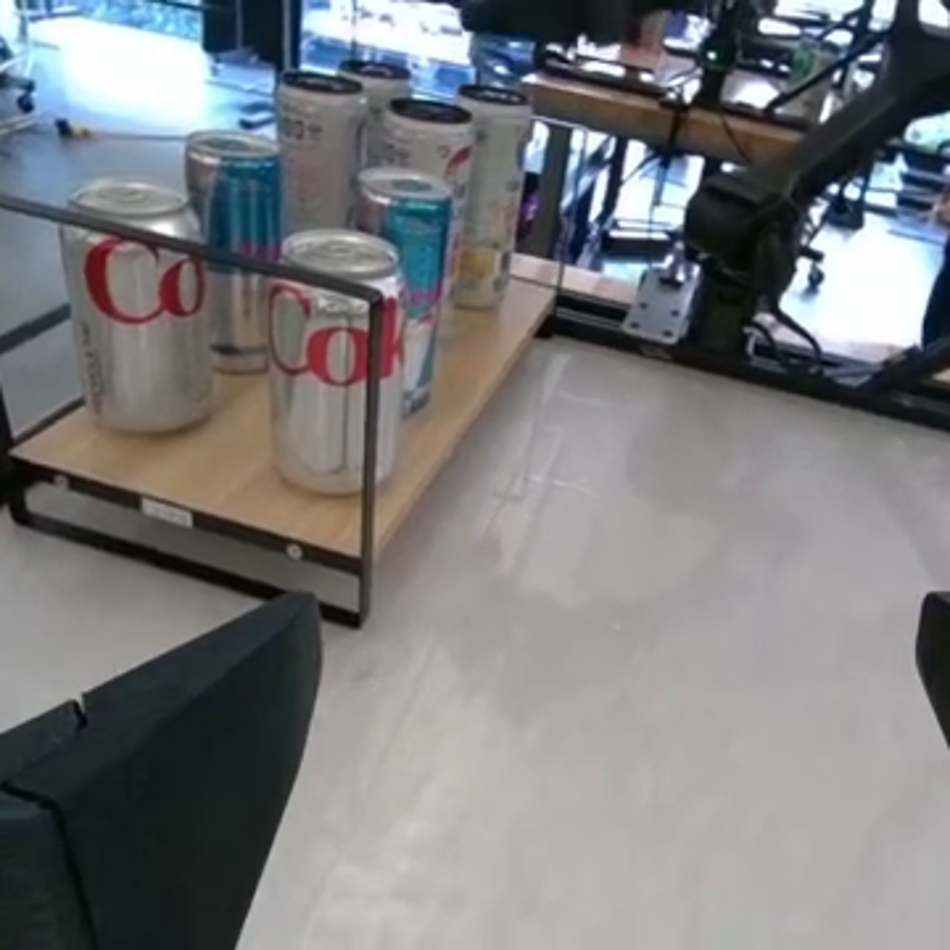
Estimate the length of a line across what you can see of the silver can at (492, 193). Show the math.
Real size ≈ 15.8 cm
Endpoints: (488, 308), (496, 89)
Apparent size = √((496 - 488)² + (308 - 89)²) = 219 px
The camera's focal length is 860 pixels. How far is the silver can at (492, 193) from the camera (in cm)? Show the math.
Distance from the camera = focal length · real size / apparent size = 860 · 15.8 / 219 = 62.0 cm
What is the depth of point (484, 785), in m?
0.379
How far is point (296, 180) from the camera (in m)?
0.549
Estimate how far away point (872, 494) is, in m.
0.632
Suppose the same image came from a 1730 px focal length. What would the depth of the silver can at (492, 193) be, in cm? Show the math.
Distance from the camera = focal length · real size / apparent size = 1730 · 15.8 / 219 = 124.8 cm
